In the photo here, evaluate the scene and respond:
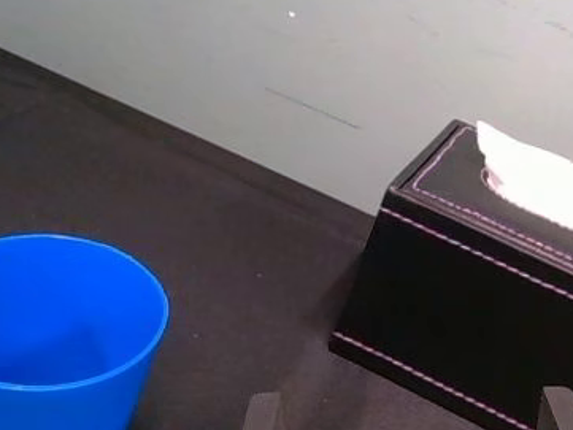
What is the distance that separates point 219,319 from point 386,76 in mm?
423

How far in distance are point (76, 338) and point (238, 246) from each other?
15.6 centimetres

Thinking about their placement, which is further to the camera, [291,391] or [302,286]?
[302,286]

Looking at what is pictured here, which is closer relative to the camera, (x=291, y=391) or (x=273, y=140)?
(x=291, y=391)

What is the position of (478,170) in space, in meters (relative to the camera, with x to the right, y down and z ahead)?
(0.096, -0.022, 0.303)

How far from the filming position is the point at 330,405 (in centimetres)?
27.9

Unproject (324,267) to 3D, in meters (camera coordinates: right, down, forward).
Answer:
(0.023, 0.031, 0.372)

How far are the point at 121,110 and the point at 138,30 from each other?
0.34m

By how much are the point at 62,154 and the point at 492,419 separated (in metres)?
0.30

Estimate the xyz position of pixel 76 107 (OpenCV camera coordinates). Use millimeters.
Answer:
(-146, -76, 469)

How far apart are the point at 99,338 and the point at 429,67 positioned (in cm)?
50.5

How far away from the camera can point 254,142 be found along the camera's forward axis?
764 mm

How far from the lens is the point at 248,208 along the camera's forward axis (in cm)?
40.8

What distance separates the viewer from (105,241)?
1.134ft

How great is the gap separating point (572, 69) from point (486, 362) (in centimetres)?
40.8

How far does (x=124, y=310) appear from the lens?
0.682 feet

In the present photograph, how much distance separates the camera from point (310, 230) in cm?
40.2

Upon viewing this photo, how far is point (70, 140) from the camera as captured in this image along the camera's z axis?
427 millimetres

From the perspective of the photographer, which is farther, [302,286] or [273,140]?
[273,140]

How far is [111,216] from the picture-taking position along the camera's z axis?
36.5 centimetres

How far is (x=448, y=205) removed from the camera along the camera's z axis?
260mm

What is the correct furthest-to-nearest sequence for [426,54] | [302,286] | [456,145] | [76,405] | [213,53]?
[213,53], [426,54], [302,286], [456,145], [76,405]

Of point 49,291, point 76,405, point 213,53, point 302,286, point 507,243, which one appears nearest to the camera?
point 76,405
